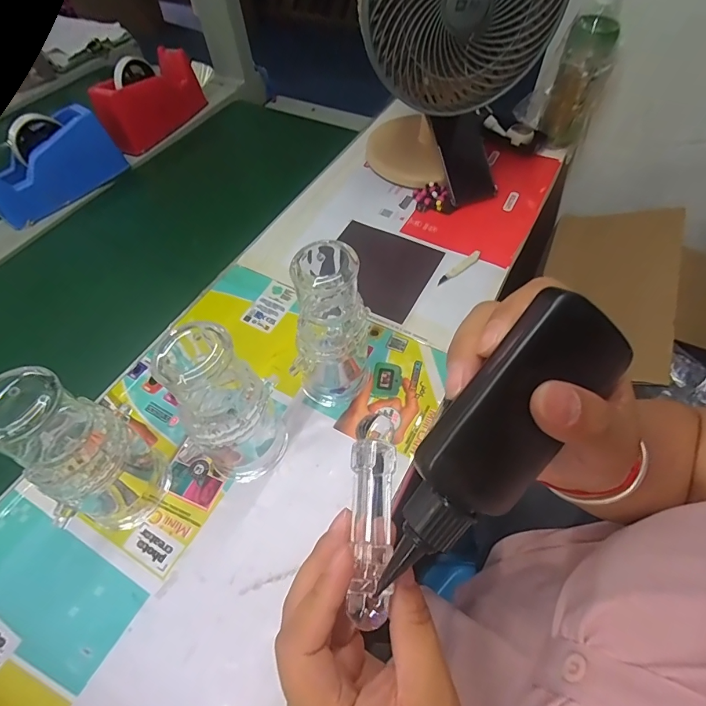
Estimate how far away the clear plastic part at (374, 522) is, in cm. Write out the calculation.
Opposite edges: (375, 414), (368, 631)
Real size parallel to the image plane: about 10.9 cm
Apparent size = sqrt((375 - 368)^2 + (631 - 414)^2) = 217 px
Focal length: about 410 px
Depth = focal length * real size / apparent size = 410 * 10.9 / 217 = 20.6 cm
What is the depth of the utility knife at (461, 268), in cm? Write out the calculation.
Opposite edges: (436, 285), (480, 252)
Real size parallel to the image plane: about 7.2 cm
Apparent size = sqrt((480 - 436)^2 + (285 - 252)^2) = 55 px
Depth = focal length * real size / apparent size = 410 * 7.2 / 55 = 53.7 cm
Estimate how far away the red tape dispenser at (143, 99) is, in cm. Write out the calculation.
Opposite edges: (103, 127), (195, 74)
Real size parallel to the image plane: about 18.8 cm
Apparent size = sqrt((195 - 103)^2 + (127 - 74)^2) = 106 px
Depth = focal length * real size / apparent size = 410 * 18.8 / 106 = 72.7 cm
